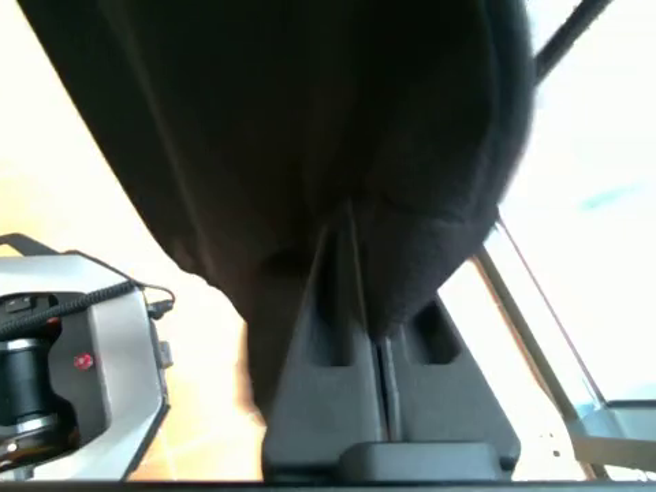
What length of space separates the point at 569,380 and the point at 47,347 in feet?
4.02

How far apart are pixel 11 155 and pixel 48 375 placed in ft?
2.12

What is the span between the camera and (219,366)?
106.3 cm

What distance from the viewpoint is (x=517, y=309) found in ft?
3.93

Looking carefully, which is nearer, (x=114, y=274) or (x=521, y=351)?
(x=114, y=274)

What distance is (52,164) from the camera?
114.8cm

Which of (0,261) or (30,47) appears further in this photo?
(30,47)

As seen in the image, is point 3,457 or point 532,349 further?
point 532,349

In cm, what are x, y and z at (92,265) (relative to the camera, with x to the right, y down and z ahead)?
(-46.2, 3.9, 86.4)

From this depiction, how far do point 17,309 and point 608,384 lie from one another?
1.38 meters

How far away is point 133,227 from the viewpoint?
3.725 ft

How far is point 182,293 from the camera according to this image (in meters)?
1.10

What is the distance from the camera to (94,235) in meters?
1.11

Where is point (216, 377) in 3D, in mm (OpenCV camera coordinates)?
(-265, 316, 1053)

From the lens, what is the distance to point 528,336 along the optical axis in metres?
1.19

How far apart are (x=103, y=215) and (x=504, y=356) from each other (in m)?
1.12

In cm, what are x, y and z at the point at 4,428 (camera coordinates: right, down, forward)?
(-56.8, 32.1, 76.7)

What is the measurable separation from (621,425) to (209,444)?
909 millimetres

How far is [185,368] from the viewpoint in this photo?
104.4 centimetres

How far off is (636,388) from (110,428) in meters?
1.19

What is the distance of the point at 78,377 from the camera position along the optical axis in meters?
0.80
